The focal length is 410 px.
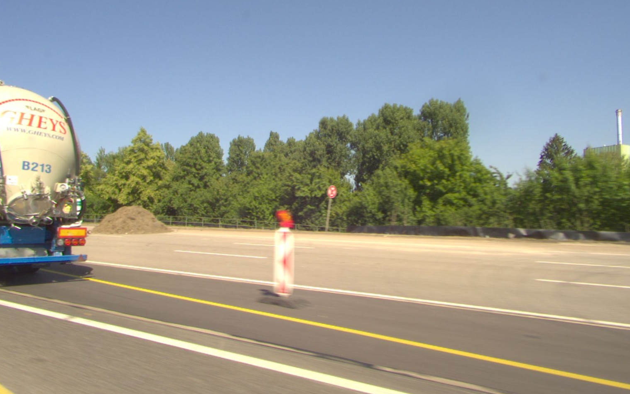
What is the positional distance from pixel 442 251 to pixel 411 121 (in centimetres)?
5115

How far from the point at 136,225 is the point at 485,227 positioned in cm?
2212

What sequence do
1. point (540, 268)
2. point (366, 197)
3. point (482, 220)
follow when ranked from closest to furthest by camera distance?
1. point (540, 268)
2. point (482, 220)
3. point (366, 197)

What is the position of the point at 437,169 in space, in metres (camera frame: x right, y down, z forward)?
(8.97, -1.95, 30.85)

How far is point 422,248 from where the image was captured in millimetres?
17393

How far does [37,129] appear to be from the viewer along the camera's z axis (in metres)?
6.68

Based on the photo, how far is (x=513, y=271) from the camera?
1164cm

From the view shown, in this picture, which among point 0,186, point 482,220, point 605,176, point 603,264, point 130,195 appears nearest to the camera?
point 0,186

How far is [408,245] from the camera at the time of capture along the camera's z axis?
1863cm

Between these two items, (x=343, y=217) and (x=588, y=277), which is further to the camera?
(x=343, y=217)

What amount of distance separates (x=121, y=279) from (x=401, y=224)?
895 inches

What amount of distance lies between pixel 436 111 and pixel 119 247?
6020cm

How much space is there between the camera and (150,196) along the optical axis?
4372 centimetres

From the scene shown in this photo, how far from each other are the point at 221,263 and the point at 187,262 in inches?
44.4

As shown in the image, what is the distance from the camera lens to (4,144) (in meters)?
6.10

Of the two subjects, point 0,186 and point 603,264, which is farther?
point 603,264

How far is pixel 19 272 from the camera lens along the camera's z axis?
9243mm

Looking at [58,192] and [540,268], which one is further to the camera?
[540,268]

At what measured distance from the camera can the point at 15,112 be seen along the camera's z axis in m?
6.53

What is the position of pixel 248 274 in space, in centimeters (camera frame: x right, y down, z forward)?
(-172, 193, 1043)

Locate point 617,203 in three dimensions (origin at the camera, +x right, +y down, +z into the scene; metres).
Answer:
(19.78, 0.44, 28.45)

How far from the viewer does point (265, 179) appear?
132 feet

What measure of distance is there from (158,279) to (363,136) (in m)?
59.9
